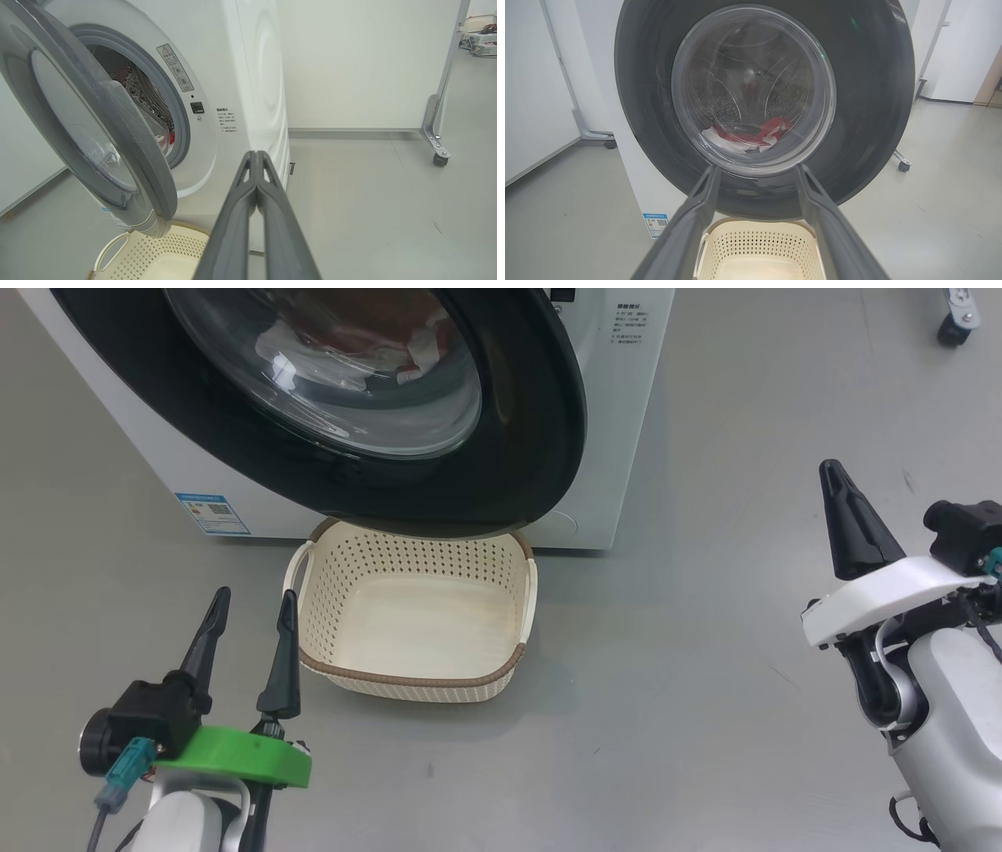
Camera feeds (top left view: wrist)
**Question:** Between the grey rubber seal at [182, 127] and the spot at [396, 92], how far is it in cm?
**Answer:** ~78.7 cm.

**Question:** Compared with the spot at [421, 96], is the grey rubber seal at [182, 127] closer to the camera? Write 1 for yes and 0 for no.
**Answer:** 1

**Question:** What's the distance between the spot at [252, 127] and the spot at [421, 96] in cm?
**Answer:** ~75.8 cm.

**Question:** Can you tell how far the spot at [421, 135] is from the camera in cm?
**Answer:** ~80.2 cm.

